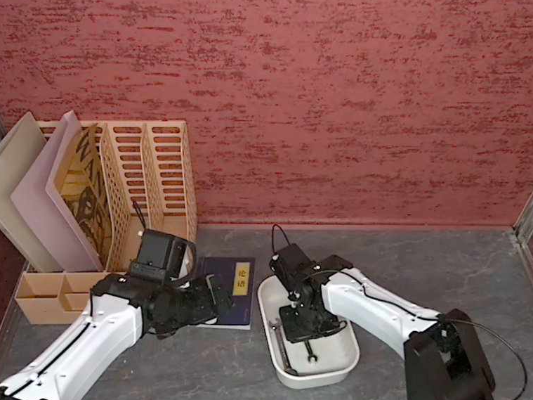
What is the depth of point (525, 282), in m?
1.148
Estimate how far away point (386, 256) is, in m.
1.183
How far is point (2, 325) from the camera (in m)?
1.112
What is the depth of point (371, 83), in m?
0.975
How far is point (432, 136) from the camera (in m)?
1.068
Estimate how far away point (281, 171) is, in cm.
114.7
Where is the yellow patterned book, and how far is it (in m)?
(84, 187), 1.014 m
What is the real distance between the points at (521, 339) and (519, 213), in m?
0.356
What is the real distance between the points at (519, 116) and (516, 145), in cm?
7.3
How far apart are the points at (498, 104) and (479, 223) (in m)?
0.339
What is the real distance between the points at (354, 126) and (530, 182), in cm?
45.4
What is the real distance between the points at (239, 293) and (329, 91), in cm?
44.8
